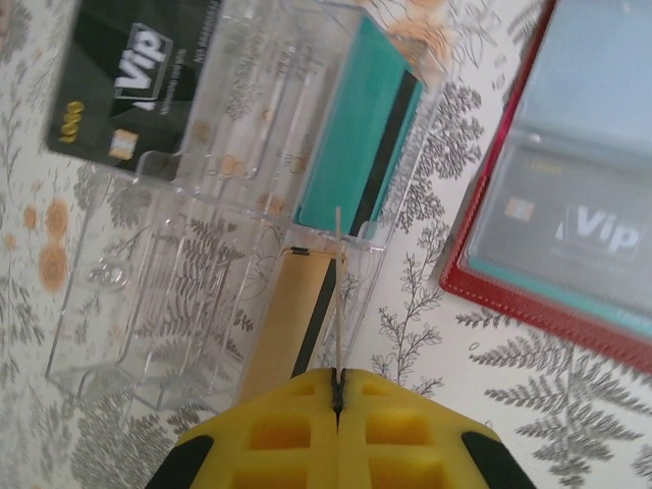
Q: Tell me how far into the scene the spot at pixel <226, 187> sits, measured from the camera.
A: around 259 mm
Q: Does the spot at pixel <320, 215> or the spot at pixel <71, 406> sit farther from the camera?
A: the spot at pixel <71, 406>
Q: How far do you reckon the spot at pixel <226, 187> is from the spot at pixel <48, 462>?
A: around 287 mm
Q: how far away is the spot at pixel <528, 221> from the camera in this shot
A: around 176 mm
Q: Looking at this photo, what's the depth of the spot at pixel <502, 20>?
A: around 192 mm
